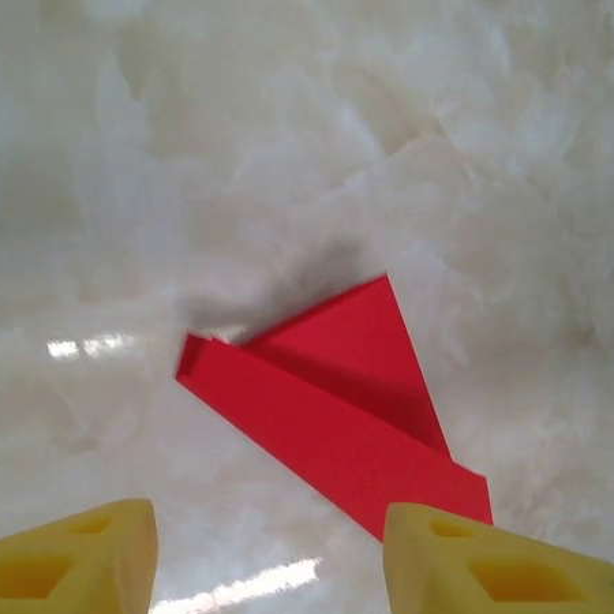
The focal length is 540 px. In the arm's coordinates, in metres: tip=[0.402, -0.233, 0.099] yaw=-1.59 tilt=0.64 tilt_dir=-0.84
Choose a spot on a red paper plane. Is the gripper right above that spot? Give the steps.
Red paper plane: at (325, 389)
Going straight down, the gripper lands at: (142, 433)
Offset right in the picture ≈ 0.058 m
Offset up in the picture ≈ 0.012 m
Picture right, in the arm's axes = (cos(yaw), sin(yaw)) = (cos(-1.59), sin(-1.59)) = (-0.019, -1.000)
Picture up, in the arm's axes = (-sin(yaw), cos(yaw)) = (1.000, -0.019)
Move = offset right · picture right + offset up · picture up = 0.058 · (-0.019, -1.000) + 0.012 · (1.000, -0.019) = (0.011, -0.058) m
Goal = tip + move = (0.402, -0.233) + (0.011, -0.058) = (0.413, -0.291) m
Distance to move = √(0.011² + (-0.058)²) = 0.059 m
Lined up (within 0.02 m)? 0.059 ≥ 0.02, so no
